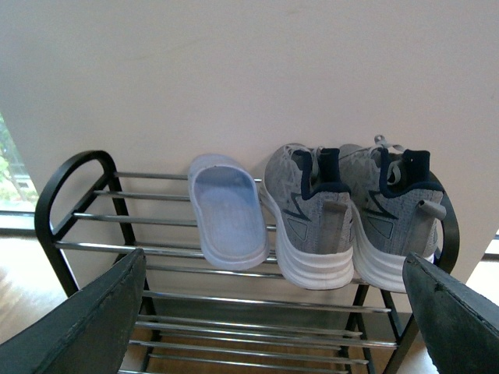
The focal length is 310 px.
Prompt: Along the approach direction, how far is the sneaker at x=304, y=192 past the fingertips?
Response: 0.196 m

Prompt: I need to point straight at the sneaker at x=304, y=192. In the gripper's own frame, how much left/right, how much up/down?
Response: right by 0.047 m, down by 0.090 m

